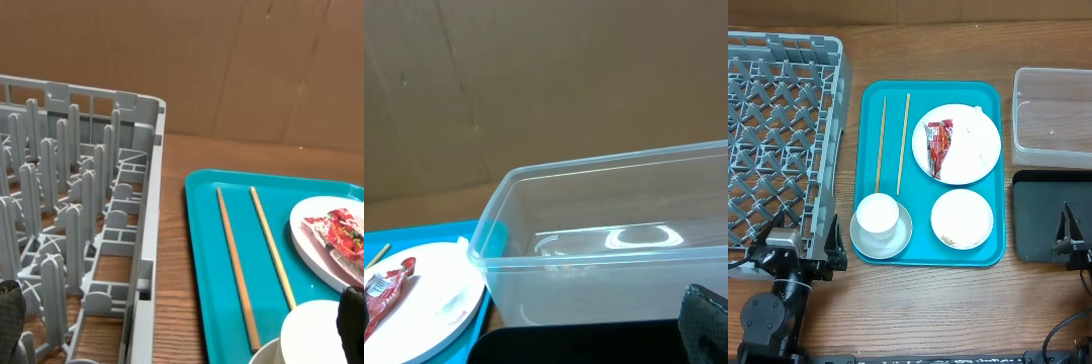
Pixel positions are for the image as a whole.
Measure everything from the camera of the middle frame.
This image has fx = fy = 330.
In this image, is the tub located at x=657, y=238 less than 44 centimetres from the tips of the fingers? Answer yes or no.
yes
